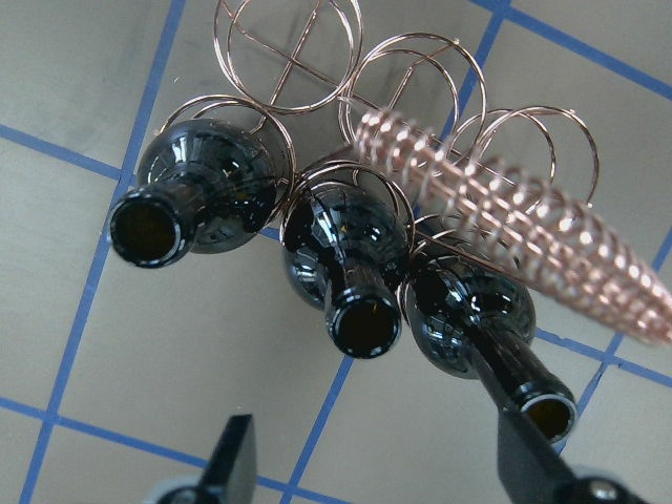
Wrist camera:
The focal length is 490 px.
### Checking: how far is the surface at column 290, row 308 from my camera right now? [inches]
around 17.3 in

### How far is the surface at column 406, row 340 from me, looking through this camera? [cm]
around 45.5 cm

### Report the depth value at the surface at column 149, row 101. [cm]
around 39.2 cm

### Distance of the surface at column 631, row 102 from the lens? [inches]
around 16.4 in

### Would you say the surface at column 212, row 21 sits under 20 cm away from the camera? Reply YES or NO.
NO

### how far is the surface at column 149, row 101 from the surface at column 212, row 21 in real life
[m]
around 0.081 m

